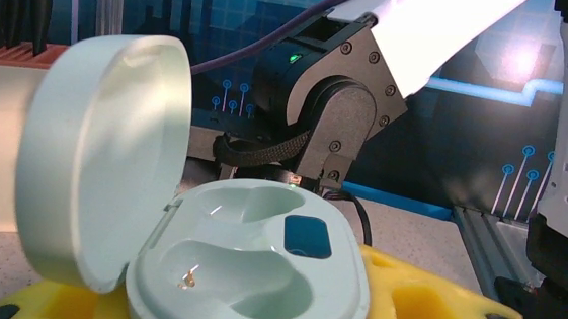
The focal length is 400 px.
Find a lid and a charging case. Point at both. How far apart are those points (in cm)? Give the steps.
Lid: at (103, 149), depth ~ 7.6 cm
Charging case: at (242, 271), depth ~ 7.3 cm
Offset in the image plane ~ 3.5 cm
Depth offset = 7.6 - 7.3 = 0.3 cm
Total distance = sqrt(offset in the image plane**2 + depth offset**2) = sqrt(3.5**2 + 0.3**2) = 3.5 cm
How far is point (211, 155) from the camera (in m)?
0.21
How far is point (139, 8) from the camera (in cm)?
80.6
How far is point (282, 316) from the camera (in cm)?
6.8
